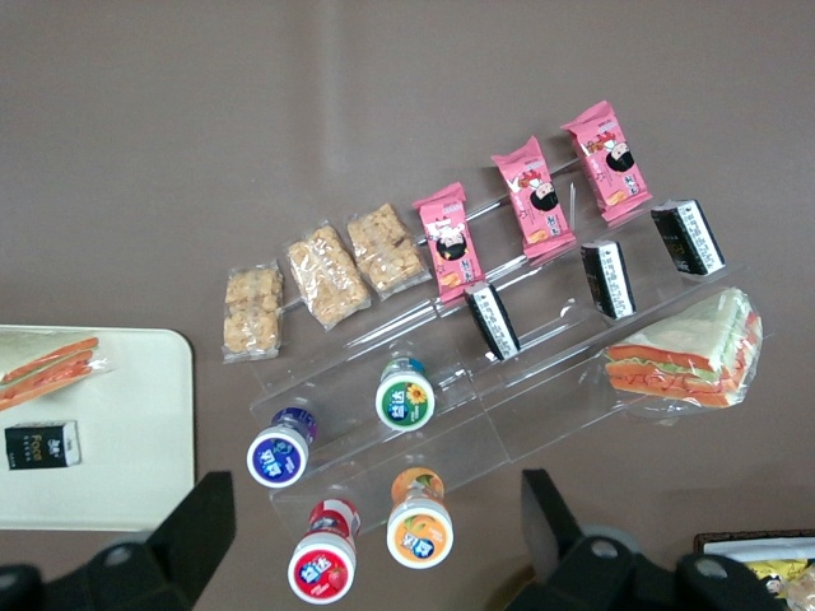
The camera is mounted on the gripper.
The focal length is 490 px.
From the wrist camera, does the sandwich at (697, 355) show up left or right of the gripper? My answer: right.
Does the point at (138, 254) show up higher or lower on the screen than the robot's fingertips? In the image, the point at (138, 254) appears higher than the robot's fingertips.
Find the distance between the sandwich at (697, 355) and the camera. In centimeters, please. Estimated at 37.6 centimetres.
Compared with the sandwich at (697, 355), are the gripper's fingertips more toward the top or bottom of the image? The gripper's fingertips are nearer the bottom of the image than the sandwich at (697, 355).
